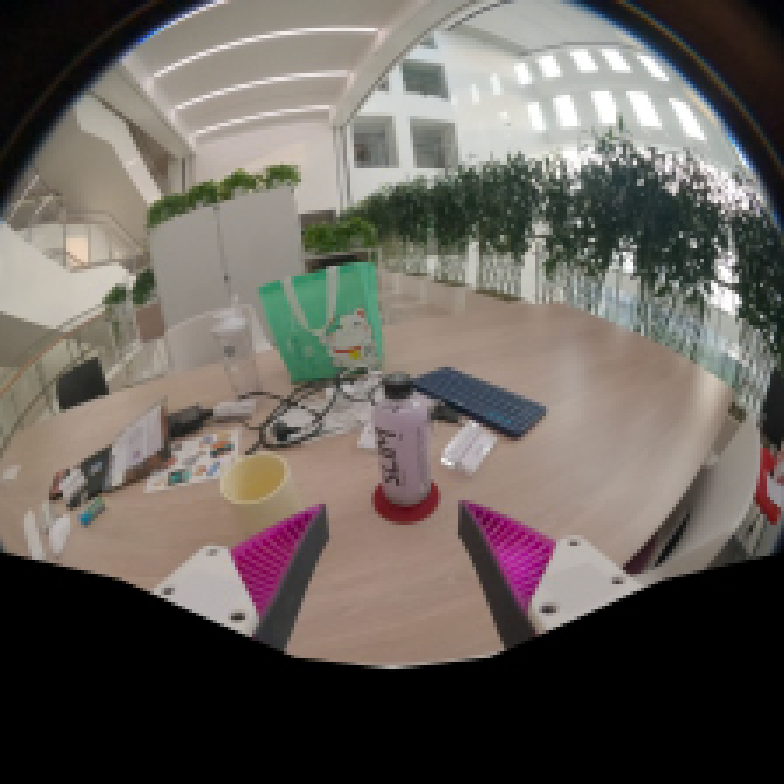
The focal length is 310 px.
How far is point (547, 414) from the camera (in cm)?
53.8
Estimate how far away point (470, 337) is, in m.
0.945
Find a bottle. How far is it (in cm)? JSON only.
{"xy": [400, 421], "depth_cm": 32.2}
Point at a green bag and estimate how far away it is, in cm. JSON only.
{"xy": [327, 323], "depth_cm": 66.6}
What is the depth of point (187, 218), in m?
2.054
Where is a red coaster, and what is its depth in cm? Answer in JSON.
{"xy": [425, 509], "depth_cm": 37.7}
